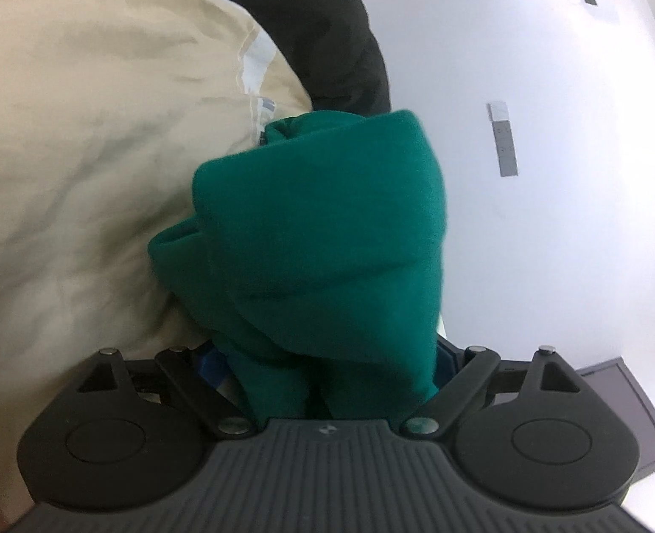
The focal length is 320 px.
I wonder if pixel x=242, y=16 is further away from the camera than pixel x=323, y=289.
yes
How far away from the viewer does pixel x=382, y=314 sit?
roughly 3.2 inches
Which lies at a shorter distance from the camera: pixel x=172, y=335 or pixel x=533, y=55?
pixel x=172, y=335
